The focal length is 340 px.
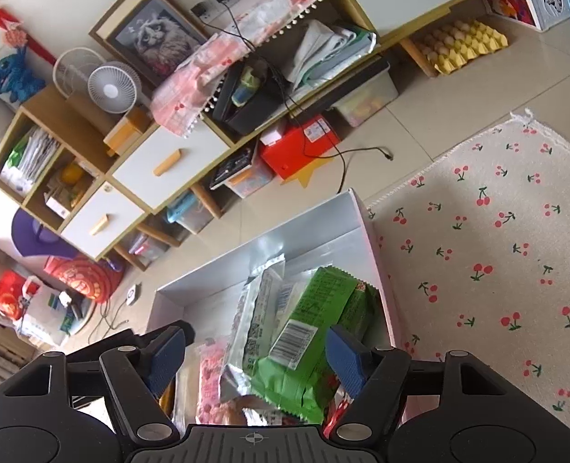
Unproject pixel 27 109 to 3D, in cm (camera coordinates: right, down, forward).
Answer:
(-79.6, -40.3, 79.6)

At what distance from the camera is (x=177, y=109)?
2.924ft

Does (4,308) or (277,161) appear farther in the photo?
(4,308)

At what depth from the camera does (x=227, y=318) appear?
0.338 metres

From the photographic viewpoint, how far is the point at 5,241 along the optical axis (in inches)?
56.74

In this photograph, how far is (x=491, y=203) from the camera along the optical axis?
234 mm

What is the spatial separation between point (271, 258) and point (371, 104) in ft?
2.656

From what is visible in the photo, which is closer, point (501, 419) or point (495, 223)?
point (501, 419)

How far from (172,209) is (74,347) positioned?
97.4 cm

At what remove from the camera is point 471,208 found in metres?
0.245

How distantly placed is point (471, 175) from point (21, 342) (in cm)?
266.1

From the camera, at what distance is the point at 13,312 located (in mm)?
1337

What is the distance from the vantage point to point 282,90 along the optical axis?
2.971ft

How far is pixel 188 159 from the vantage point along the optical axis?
1006 millimetres

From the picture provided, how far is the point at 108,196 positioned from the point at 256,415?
3.477 feet

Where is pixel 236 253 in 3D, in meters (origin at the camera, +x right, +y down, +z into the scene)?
(-0.048, 0.021, 0.333)

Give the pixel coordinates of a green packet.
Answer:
(309, 337)

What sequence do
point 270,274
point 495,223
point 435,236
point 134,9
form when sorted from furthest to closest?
point 134,9 > point 270,274 > point 435,236 > point 495,223
